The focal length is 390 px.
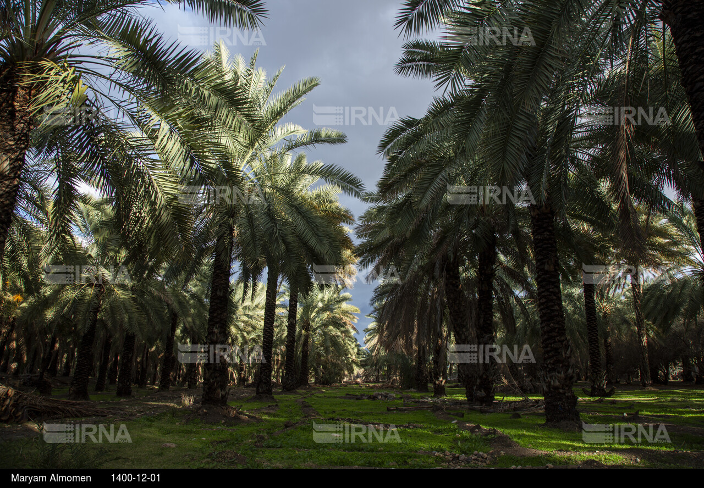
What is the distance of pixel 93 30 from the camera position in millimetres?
6082

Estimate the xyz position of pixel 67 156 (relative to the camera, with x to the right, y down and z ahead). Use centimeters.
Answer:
(-549, -168, 743)

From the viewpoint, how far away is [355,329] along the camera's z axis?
3459 centimetres

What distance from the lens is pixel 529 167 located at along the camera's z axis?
32.0ft

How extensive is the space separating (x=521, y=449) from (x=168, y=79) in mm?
8328

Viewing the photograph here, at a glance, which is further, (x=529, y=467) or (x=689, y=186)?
(x=689, y=186)

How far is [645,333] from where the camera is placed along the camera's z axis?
23.3 m

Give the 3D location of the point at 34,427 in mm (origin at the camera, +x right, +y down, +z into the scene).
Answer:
(-6348, 3677, 7699)

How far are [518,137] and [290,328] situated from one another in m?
18.4

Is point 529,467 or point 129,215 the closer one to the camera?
point 529,467

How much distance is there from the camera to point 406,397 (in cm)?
2006

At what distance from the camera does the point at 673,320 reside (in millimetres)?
23453

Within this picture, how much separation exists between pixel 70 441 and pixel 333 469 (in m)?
4.31

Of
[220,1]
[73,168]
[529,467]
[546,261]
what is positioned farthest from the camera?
[546,261]

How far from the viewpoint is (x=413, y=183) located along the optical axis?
1098 cm

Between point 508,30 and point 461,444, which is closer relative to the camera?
point 508,30

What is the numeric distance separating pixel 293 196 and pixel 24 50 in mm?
7528

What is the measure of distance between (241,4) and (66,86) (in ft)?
10.0

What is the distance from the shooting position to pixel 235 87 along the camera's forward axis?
22.1 feet

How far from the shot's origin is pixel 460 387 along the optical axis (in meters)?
39.8

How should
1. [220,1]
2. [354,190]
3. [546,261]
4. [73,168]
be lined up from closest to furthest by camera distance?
[220,1], [73,168], [546,261], [354,190]

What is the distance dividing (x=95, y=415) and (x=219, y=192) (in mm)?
7107

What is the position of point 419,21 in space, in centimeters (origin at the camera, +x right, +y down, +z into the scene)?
(116, -381, 658)
